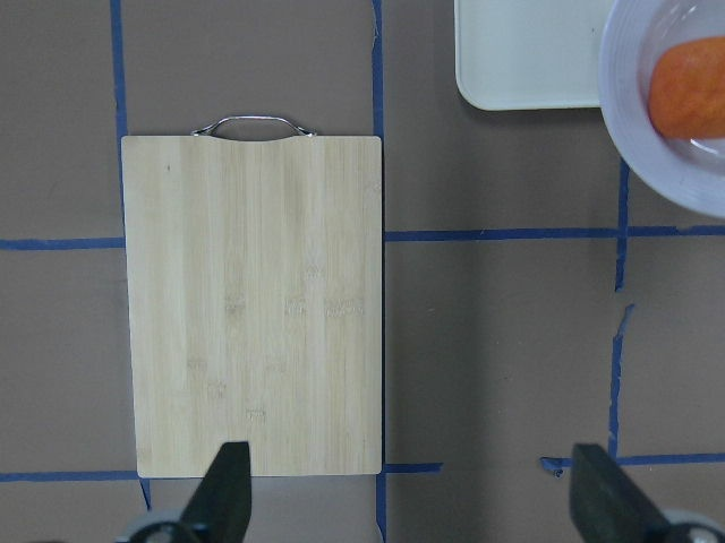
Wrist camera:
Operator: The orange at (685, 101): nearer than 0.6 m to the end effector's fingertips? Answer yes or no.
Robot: yes
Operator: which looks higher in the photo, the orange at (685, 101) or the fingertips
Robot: the orange at (685, 101)
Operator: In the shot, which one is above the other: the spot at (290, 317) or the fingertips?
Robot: the spot at (290, 317)
